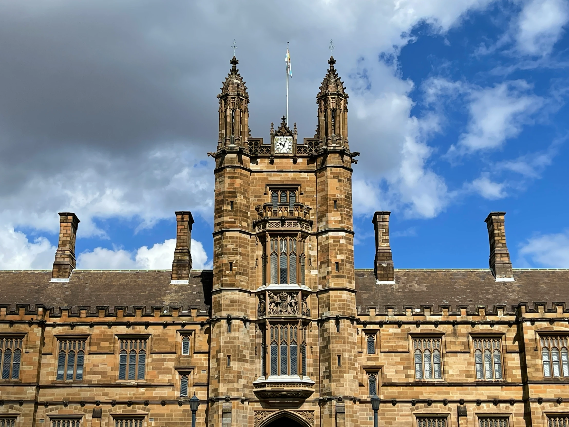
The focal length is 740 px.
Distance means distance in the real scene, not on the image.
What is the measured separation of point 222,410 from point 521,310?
1635cm

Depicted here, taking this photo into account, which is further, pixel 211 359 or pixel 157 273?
pixel 157 273

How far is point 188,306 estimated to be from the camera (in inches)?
1549

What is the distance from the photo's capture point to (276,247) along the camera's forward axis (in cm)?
3859

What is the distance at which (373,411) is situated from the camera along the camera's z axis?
36.2m

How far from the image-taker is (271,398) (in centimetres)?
3641

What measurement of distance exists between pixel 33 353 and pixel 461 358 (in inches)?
874

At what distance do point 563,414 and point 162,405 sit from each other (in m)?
20.2

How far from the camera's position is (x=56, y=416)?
37562mm

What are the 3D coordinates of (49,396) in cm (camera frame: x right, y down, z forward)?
(-1201, 933, 3791)

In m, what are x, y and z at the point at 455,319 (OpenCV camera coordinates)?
(9.06, 5.58, 39.22)

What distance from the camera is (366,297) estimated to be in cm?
4128

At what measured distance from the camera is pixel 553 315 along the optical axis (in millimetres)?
38719

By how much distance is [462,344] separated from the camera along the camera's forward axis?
38.9 m

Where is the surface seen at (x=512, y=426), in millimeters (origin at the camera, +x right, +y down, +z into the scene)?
(11540, 10748, 37531)

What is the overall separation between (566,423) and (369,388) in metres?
9.98

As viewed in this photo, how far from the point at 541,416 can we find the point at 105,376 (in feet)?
73.0

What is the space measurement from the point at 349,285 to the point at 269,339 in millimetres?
4976

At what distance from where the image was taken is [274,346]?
1455 inches

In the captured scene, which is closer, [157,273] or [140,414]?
[140,414]
